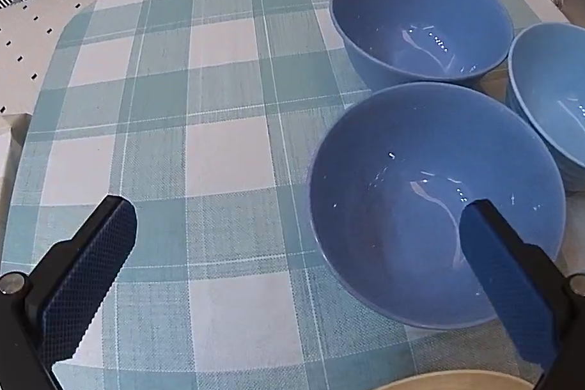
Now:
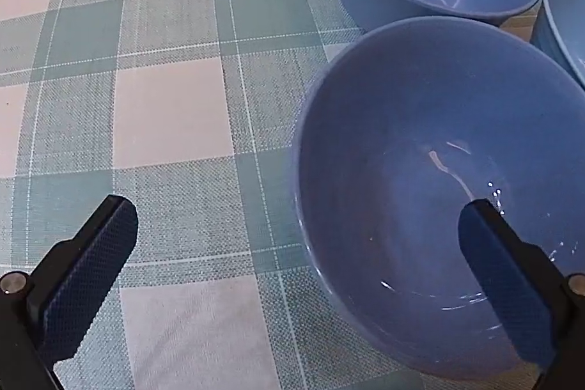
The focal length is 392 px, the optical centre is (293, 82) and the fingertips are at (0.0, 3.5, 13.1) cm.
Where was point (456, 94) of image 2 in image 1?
[433, 138]
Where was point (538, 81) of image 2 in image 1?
[497, 127]
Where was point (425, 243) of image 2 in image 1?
[411, 248]
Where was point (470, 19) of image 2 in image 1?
[440, 82]
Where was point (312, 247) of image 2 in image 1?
[324, 252]
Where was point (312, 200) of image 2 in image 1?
[322, 218]
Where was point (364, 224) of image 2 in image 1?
[364, 232]
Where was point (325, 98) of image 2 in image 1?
[331, 145]
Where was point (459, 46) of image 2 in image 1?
[432, 104]
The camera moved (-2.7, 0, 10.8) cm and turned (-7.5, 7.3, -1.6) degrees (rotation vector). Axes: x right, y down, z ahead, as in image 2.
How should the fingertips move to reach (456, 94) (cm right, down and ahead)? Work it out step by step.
Same point in image 1: (433, 138)
Lens distortion: small
Without the rotation = (433, 138) rotated by (7.5, -7.3, 1.6) degrees = (377, 88)
Parallax in x = 377 − 456 = -79 px
Pixels from centre = 377 − 293 = 84 px
Depth = (focal length × move right − pixels from centre × move ahead) / parallax = (392 × (-2.7) − 84 × 10.8) / (-79) = (-1058.4 − 907.2) / (-79) = -1965.6 / (-79) = 24.9 cm
Right of the camera ≈ 11.0 cm
Down from the camera ≈ 0.8 cm
From the fingertips = (right, down, depth) − fingertips = (11.0, 0.8, 24.9) − (0.0, 3.5, 13.1) = (11.0, -2.7, 11.8) cm
Between the fingers? no
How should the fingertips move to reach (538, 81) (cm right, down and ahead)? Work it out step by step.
Same point in image 1: (497, 127)
Lens distortion: too large to triangulate
Depth by eye ≈ 22.5 cm
Right of the camera ≈ 16.4 cm
Down from the camera ≈ -0.1 cm
From the fingertips = (right, down, depth) − fingertips = (16.4, -0.1, 22.5) − (0.0, 3.5, 13.1) = (16.4, -3.6, 9.4) cm
Between the fingers? no
